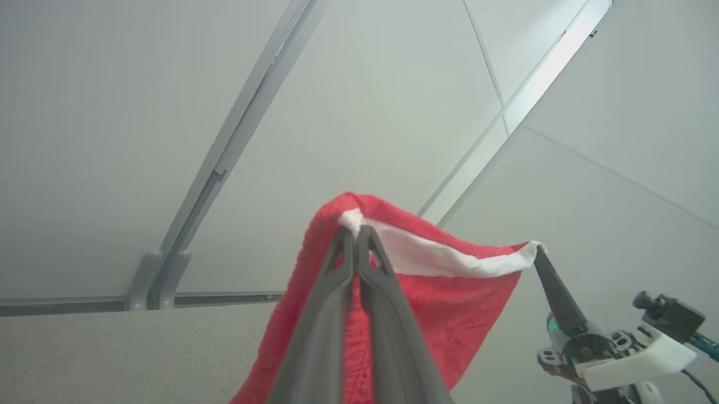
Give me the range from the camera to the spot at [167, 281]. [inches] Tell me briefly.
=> Looking through the camera, the spot at [167, 281] is about 28.7 in away.
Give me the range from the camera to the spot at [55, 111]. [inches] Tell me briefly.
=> Looking through the camera, the spot at [55, 111] is about 16.3 in away.
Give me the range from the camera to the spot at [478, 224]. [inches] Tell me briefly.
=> Looking through the camera, the spot at [478, 224] is about 48.2 in away.
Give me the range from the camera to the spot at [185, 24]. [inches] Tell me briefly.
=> Looking through the camera, the spot at [185, 24] is about 18.1 in away.
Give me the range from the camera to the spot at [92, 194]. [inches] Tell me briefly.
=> Looking through the camera, the spot at [92, 194] is about 20.3 in away.
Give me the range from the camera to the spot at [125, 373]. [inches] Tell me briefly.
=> Looking through the camera, the spot at [125, 373] is about 12.4 in away.
